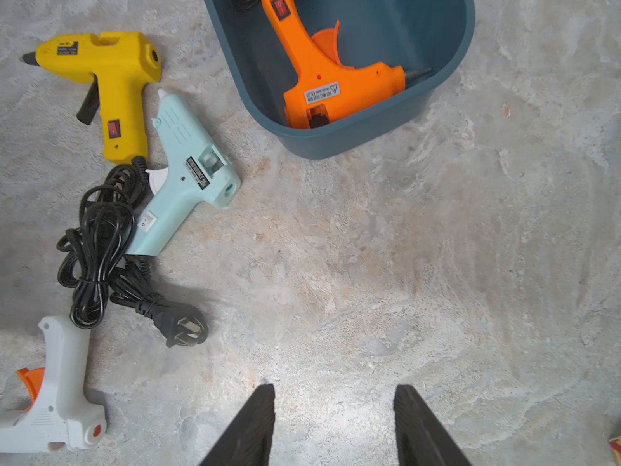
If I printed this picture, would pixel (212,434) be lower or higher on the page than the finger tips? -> lower
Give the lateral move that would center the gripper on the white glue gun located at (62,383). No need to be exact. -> left by 24 centimeters
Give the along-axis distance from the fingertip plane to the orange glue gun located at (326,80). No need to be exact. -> about 19 centimeters
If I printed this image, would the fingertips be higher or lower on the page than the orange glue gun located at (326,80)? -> lower
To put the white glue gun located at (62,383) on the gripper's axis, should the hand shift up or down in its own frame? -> down
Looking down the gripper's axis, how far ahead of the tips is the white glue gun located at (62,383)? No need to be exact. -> about 9 centimeters
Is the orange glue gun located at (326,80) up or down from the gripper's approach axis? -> up
